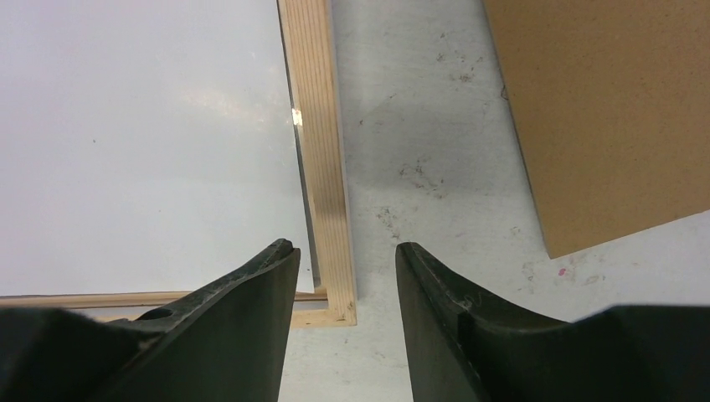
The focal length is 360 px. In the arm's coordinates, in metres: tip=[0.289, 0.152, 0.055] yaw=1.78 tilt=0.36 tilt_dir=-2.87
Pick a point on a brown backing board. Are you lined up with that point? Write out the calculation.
Brown backing board: pixel (604, 60)
Where the gripper would land: (347, 203)
Error right in the image ~ 0.110 m
Error up in the image ~ 0.066 m
Image right, in the arm's axes = (cos(yaw), sin(yaw)) = (cos(1.78), sin(1.78)) = (-0.208, 0.978)
Image up, in the arm's axes = (-sin(yaw), cos(yaw)) = (-0.978, -0.208)
Move = error right * image right + error up * image up = 0.110 * (-0.208, 0.978) + 0.066 * (-0.978, -0.208) = (-0.087, 0.094) m
Goal = tip + move = (0.289, 0.152) + (-0.087, 0.094) = (0.202, 0.246) m
Length of the move = sqrt((-0.087)**2 + 0.094**2) = 0.128 m
Lined up (within 0.02 m)? 0.128 >= 0.02, so no
